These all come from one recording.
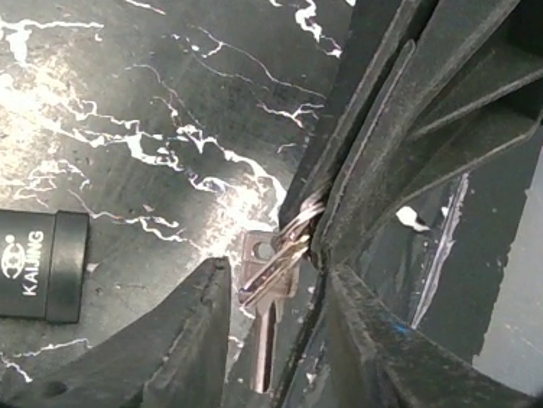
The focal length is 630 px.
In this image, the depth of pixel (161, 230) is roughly 360 mm.
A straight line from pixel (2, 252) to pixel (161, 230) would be 87 mm long.
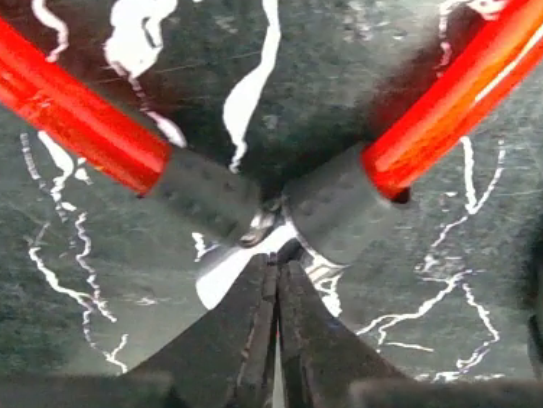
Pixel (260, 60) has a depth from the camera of 137 mm.
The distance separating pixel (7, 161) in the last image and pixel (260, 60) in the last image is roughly 73 mm.
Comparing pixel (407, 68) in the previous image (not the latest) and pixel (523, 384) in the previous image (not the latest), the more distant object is pixel (523, 384) in the previous image (not the latest).
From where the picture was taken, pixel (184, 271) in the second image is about 193 mm away.
